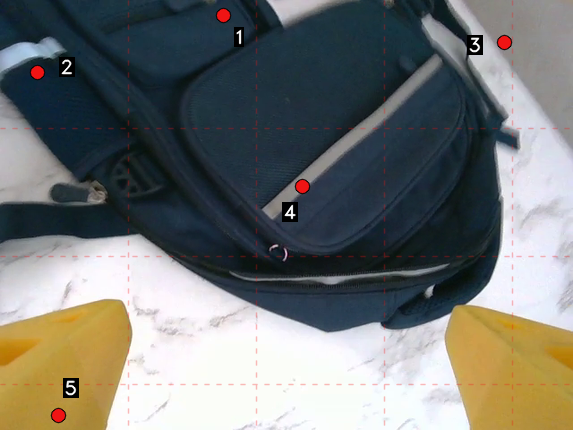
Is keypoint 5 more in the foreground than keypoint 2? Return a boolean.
True
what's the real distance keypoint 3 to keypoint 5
~22.8 inches.
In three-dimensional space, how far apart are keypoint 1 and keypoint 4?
~5.8 inches.
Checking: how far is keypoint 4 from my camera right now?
~9.3 inches.
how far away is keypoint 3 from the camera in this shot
~17.9 inches.
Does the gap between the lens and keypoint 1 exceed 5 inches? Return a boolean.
True
